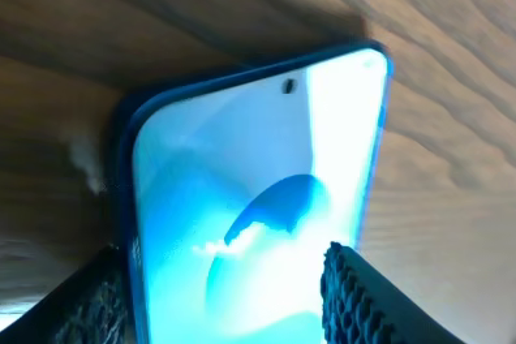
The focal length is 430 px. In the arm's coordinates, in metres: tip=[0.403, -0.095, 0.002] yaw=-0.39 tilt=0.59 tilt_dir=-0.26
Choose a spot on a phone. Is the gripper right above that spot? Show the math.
Phone: pixel (245, 146)
Going straight down, the gripper lands at: (219, 266)
Offset right in the image ≈ 0.005 m
Offset up in the image ≈ 0.029 m
Image right, in the arm's axes = (cos(yaw), sin(yaw)) = (cos(-0.39), sin(-0.39)) = (0.925, -0.380)
Image up, in the arm's axes = (-sin(yaw), cos(yaw)) = (0.380, 0.925)
Move = offset right × image right + offset up × image up = 0.005 × (0.925, -0.380) + 0.029 × (0.380, 0.925) = (0.016, 0.025) m
Goal = tip + move = (0.403, -0.095) + (0.016, 0.025) = (0.419, -0.070) m
Length of the move = √(0.016² + 0.025²) = 0.030 m
Lined up (within 0.02 m)? 0.030 ≥ 0.02, so no
